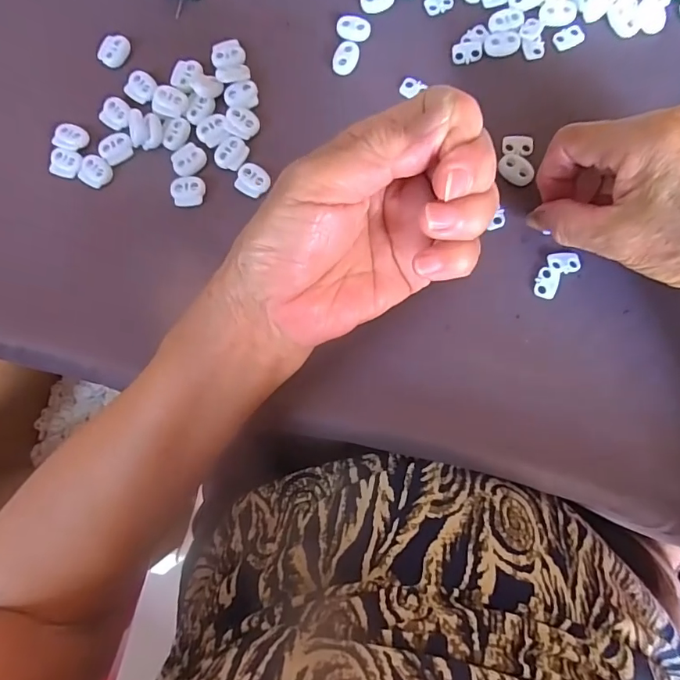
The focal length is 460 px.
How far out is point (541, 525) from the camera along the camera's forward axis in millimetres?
270

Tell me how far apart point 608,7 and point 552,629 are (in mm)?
364

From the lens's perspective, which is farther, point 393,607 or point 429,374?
point 429,374

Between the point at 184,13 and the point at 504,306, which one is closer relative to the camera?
the point at 504,306

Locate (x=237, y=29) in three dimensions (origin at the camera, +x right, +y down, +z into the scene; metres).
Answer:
(-0.070, -0.211, 0.315)

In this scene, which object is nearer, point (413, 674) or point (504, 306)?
point (413, 674)

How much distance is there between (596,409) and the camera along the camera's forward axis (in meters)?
0.270

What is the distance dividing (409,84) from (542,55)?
87 millimetres

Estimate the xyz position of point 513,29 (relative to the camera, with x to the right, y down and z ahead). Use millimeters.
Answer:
(111, -199, 297)

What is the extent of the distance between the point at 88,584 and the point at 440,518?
0.187 metres

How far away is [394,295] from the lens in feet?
0.703

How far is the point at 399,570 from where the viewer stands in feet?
0.798

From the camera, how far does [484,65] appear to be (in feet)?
0.985

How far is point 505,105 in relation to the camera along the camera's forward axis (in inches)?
11.66

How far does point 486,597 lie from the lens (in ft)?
0.754

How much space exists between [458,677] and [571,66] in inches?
13.56

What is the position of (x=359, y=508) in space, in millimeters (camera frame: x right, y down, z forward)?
(11, 100, 274)

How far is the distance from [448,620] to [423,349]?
139 millimetres

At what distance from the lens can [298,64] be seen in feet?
1.014

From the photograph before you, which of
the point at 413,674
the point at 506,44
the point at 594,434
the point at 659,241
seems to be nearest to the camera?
the point at 413,674

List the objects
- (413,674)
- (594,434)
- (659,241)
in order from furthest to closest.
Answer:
(594,434), (659,241), (413,674)

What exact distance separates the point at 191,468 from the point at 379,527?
0.109 meters

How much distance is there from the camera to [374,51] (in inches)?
12.05
